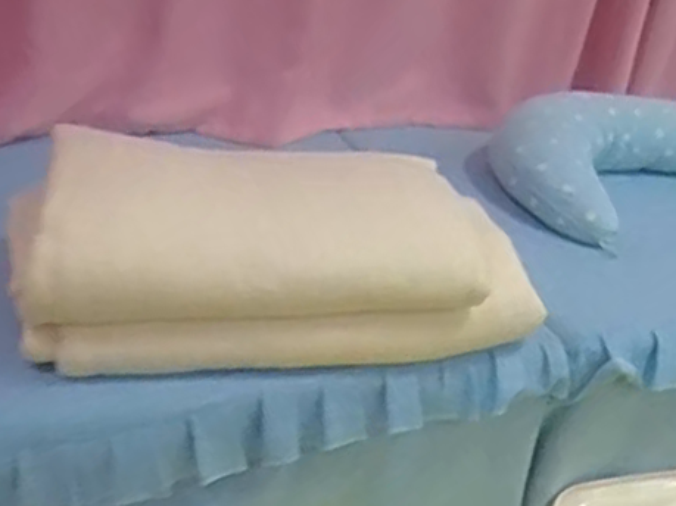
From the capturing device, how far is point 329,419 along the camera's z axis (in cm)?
116.4

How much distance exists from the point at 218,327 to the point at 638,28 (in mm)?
1810

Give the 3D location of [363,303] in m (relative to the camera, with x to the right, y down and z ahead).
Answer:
(0.033, 0.068, 1.132)

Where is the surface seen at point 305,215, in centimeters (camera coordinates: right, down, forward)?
(-4.2, -4.9, 109.3)

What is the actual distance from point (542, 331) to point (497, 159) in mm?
646

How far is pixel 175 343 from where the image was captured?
42.08 inches

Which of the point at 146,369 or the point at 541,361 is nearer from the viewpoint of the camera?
the point at 146,369

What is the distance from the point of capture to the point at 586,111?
2.006 meters

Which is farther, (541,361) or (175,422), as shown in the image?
(541,361)

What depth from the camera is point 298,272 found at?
109.2 centimetres

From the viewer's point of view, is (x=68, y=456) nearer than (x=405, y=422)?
Yes

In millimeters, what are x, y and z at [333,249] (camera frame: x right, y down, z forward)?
(-6, -5, 1101)

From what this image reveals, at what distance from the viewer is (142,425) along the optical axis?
104.2cm

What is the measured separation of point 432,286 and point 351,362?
152 millimetres

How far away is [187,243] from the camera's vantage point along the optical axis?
1048 mm

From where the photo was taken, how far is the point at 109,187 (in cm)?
105.4

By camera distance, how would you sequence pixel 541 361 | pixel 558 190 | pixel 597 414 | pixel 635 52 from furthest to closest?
pixel 635 52 > pixel 558 190 > pixel 597 414 > pixel 541 361

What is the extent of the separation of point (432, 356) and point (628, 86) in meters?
1.607

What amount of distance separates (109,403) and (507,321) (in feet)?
1.836

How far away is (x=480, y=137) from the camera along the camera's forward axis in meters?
2.294

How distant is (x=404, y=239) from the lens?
113.9 centimetres

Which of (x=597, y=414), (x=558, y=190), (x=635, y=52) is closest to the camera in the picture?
(x=597, y=414)

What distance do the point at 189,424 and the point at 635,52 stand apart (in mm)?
1895
